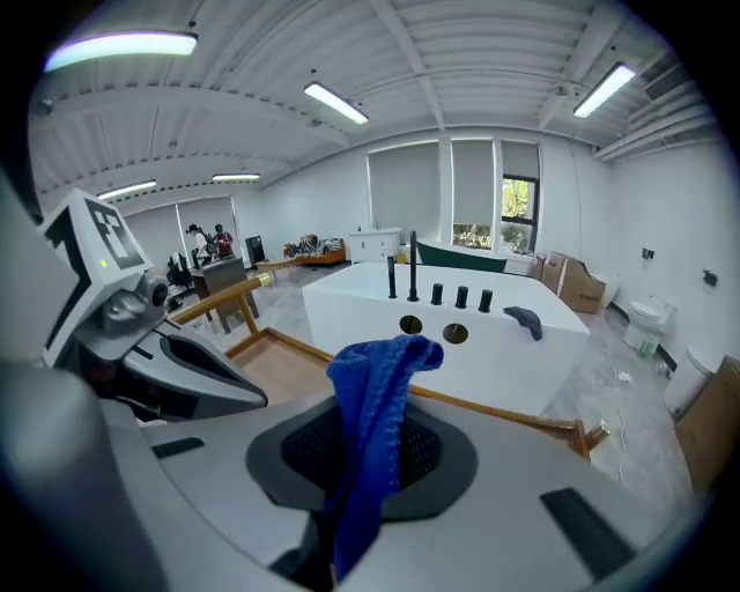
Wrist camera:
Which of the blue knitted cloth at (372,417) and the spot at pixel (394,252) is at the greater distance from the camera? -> The spot at pixel (394,252) is more distant.
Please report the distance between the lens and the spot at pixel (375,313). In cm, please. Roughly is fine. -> 86 cm from the camera.
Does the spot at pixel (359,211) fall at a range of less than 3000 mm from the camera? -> No
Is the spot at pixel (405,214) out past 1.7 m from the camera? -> Yes
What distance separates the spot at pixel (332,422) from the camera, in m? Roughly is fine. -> It's about 0.08 m away.
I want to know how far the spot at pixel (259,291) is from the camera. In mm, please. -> I'd estimate 2844 mm.
